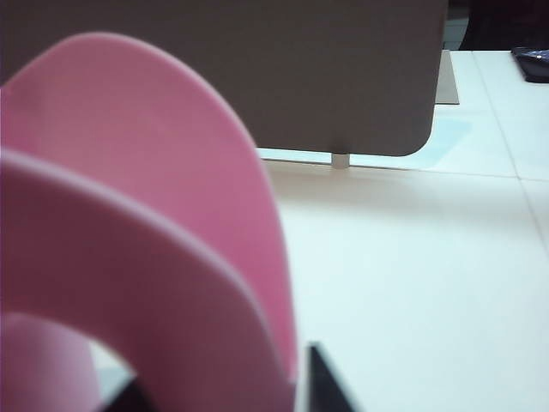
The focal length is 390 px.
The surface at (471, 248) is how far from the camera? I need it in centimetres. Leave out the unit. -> 34.5
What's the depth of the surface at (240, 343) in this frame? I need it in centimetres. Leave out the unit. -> 7.3
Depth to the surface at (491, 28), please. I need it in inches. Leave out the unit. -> 92.3
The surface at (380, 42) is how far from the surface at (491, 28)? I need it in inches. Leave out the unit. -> 95.9
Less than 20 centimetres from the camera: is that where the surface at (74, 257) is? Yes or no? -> yes
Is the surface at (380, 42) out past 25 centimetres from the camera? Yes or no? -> yes
